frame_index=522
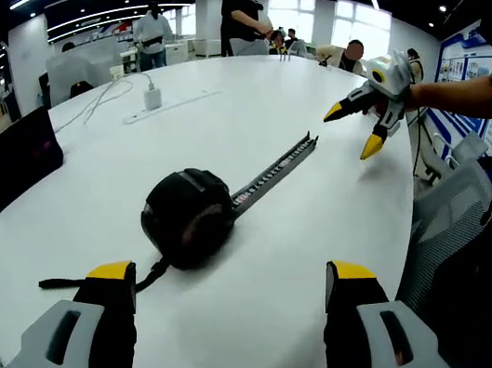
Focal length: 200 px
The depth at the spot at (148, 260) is 0.182 metres.
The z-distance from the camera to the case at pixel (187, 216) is 0.142 metres.
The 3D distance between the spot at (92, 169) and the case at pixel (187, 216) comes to 0.269 metres.
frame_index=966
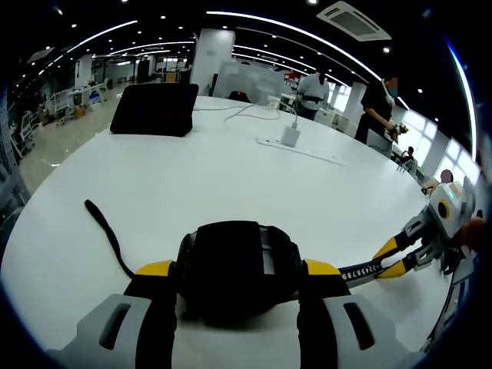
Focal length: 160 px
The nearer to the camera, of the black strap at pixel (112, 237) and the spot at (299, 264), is the spot at (299, 264).
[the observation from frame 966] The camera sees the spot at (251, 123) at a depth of 0.546 metres.
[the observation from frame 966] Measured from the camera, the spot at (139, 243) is 0.147 metres away.
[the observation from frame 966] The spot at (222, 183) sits 0.256 metres from the camera.
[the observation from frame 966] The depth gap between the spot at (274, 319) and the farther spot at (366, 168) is 0.401 metres.
